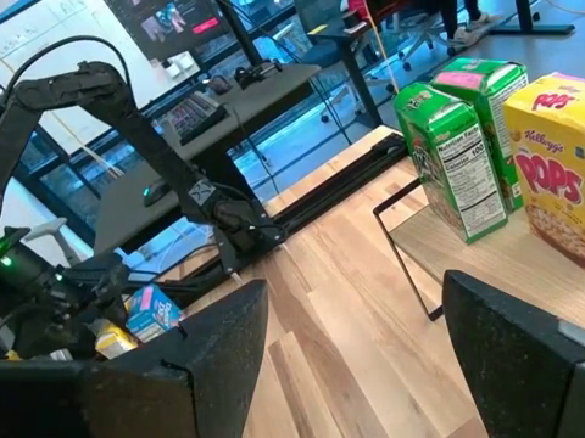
Can you tell how far the spot at x=440, y=55 is from the camera in cm? Roughly is fine. 329cm
At what distance from the camera does the spot at x=144, y=96 appear in cm? Roughly is fine. 326cm
If I'm looking through this camera, how far away is the spot at x=579, y=276 in cm? Roughly is fine. 26cm
Does the camera see the spot at x=53, y=241 from a shorter distance than the spot at x=10, y=387? No
How far into the scene is the spot at x=159, y=220, counting from the camera in cm? Roughly is fine. 108cm
